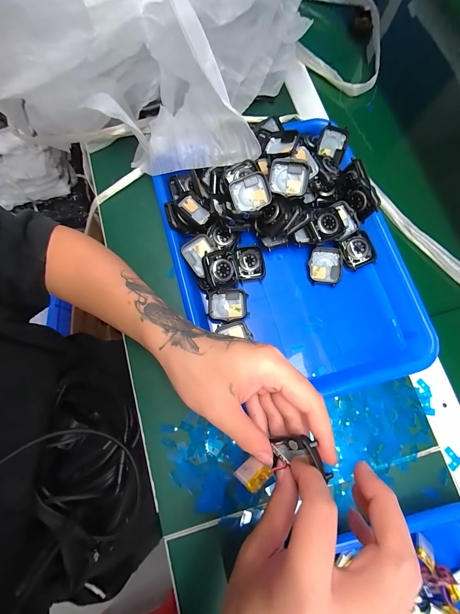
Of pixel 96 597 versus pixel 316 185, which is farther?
pixel 96 597

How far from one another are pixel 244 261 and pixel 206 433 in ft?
0.65

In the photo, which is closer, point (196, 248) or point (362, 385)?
point (362, 385)

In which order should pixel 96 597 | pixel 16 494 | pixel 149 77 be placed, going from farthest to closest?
pixel 96 597
pixel 149 77
pixel 16 494

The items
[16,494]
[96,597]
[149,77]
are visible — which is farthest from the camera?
[96,597]

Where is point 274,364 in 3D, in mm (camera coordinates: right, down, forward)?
(31, 39, 180)

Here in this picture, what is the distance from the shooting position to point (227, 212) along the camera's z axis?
285 millimetres

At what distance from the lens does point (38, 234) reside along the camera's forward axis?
27.1 centimetres

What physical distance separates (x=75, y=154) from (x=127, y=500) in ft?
3.41

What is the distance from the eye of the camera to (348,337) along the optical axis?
0.999ft

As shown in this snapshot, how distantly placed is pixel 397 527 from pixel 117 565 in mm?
405

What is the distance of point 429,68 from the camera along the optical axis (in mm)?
1551

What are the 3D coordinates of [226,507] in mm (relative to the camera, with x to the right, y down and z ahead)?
(-4, 202, 266)

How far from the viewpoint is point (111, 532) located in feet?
1.03

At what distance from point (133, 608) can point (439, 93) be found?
2.90m

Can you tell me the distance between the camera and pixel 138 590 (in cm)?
83.3

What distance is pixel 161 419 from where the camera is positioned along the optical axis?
28.3 cm

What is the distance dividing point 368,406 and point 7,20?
515 millimetres

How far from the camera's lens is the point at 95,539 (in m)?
0.31

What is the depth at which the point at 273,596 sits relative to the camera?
0.433 feet

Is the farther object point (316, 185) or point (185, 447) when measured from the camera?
point (316, 185)

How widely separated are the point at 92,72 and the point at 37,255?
0.618 feet

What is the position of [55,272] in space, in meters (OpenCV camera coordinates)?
(-0.175, -0.034, 0.264)
